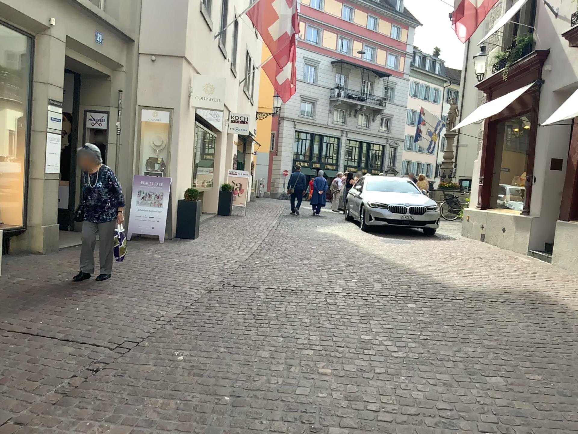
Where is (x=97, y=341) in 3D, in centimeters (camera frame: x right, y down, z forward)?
(-141, 93, 361)

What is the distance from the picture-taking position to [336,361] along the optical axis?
337 centimetres

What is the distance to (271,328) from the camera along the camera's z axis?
408 cm

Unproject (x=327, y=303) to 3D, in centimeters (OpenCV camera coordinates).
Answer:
(44, 88, 491)

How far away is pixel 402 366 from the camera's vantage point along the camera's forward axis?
3312 millimetres

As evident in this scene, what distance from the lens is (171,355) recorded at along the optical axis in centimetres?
341

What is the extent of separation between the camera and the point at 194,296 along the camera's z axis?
16.4 feet

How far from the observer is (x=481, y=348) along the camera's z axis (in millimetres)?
3680

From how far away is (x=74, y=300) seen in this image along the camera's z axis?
4.50m

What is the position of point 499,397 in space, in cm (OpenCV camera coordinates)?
(128, 108, 287)

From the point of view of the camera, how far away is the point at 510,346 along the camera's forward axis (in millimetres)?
3746

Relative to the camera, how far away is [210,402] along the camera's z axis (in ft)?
8.95

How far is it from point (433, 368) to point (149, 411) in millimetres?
1879

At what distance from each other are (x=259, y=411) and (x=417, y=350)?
59.3 inches
